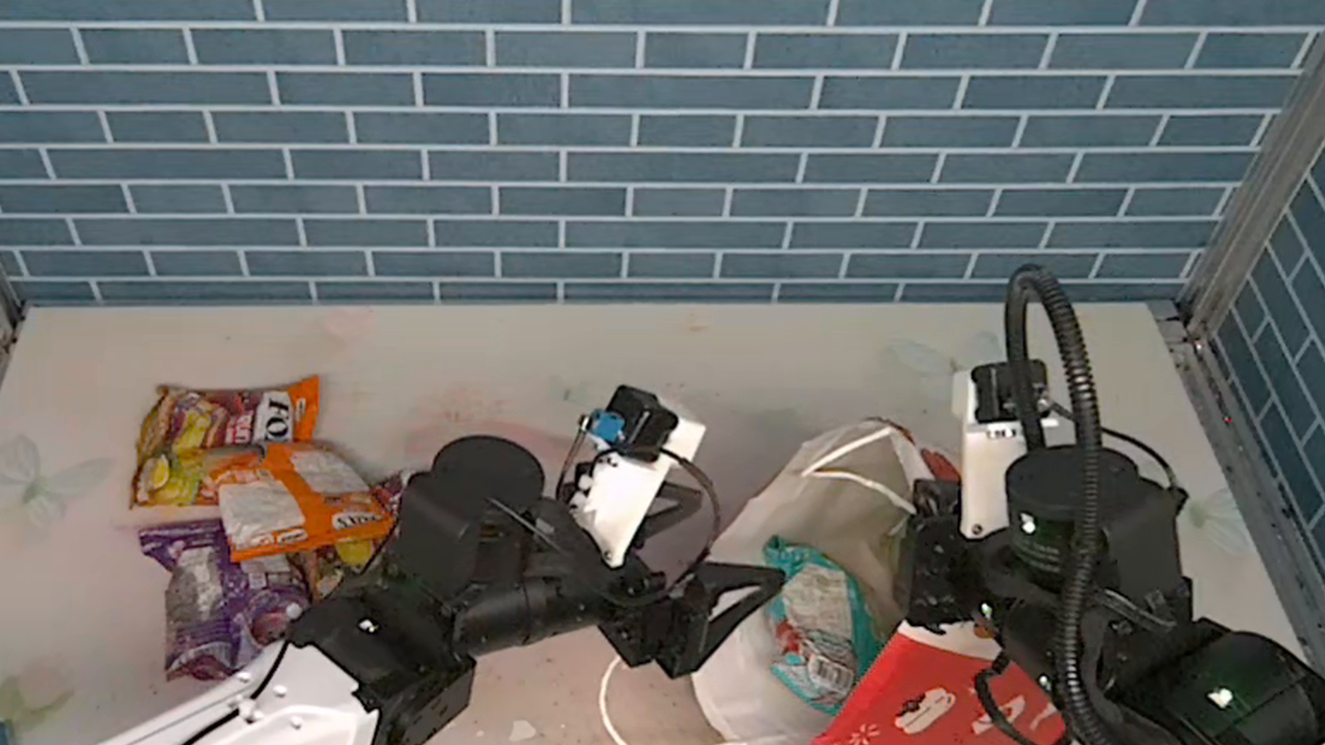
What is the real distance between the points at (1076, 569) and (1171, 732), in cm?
7.6
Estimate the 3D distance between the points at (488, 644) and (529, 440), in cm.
48.4
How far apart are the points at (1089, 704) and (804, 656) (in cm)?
31.6
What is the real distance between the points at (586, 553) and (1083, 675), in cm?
26.4
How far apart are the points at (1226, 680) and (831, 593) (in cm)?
38.5
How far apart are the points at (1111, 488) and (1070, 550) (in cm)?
3.2
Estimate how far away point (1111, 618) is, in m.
0.55
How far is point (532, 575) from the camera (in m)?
0.68
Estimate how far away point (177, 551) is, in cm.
100.7
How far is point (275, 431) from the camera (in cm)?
110.3
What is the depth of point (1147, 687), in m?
0.55
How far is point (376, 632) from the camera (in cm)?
63.4
